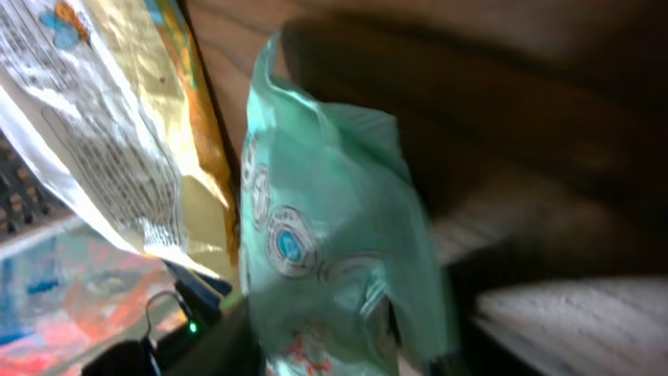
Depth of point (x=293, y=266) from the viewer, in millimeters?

66 mm

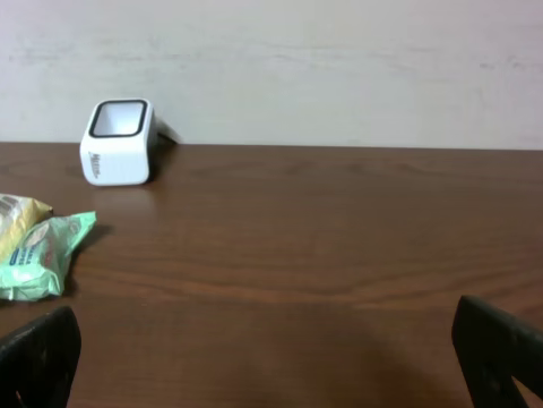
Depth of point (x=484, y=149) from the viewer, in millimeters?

590 mm

